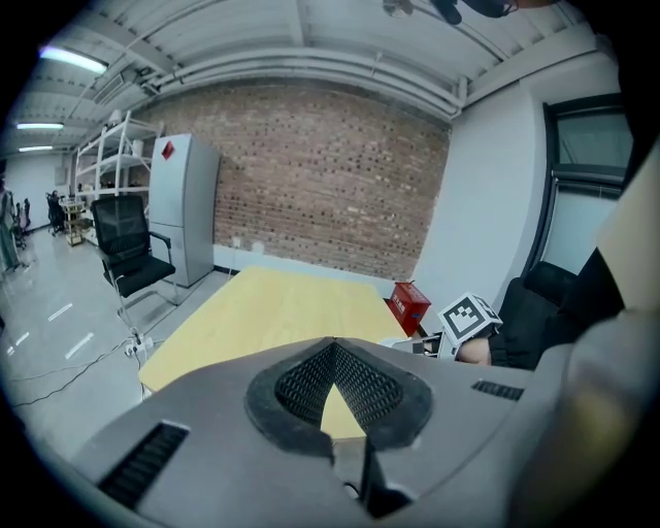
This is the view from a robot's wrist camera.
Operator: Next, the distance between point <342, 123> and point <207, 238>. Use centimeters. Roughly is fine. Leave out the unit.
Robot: 196
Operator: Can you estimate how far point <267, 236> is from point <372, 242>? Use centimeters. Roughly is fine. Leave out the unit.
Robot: 120
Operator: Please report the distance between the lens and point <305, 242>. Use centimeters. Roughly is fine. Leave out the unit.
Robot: 172
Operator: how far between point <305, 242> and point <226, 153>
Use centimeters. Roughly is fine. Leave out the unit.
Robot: 140
